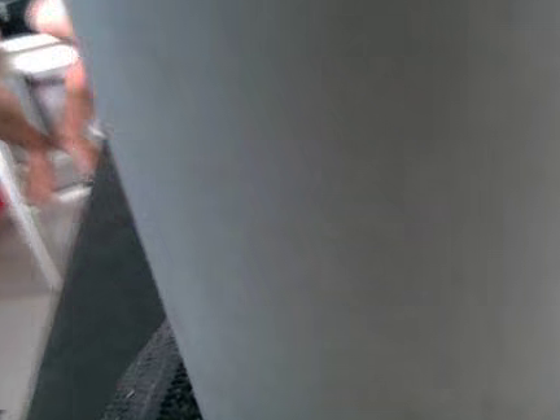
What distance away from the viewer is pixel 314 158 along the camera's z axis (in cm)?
4.5

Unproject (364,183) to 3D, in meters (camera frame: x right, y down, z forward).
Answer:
(0.007, -0.002, 0.045)

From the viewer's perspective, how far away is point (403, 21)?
0.129 ft

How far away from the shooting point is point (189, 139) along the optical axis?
0.05 metres

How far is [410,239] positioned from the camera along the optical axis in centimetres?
4.7

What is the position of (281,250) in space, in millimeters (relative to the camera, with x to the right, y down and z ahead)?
(0, 4, 50)

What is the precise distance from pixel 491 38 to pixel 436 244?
0.02 metres

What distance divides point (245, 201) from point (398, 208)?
0.55 inches

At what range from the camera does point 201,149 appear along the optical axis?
4.8 cm

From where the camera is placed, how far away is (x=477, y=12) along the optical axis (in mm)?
39

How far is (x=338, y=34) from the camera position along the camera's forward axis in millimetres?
40

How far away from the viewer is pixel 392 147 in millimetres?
44

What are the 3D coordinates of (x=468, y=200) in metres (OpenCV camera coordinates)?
(0.017, -0.001, 0.046)

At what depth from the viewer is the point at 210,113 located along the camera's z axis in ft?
0.15

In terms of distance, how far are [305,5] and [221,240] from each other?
2.4 centimetres

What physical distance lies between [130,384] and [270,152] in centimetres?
4.0
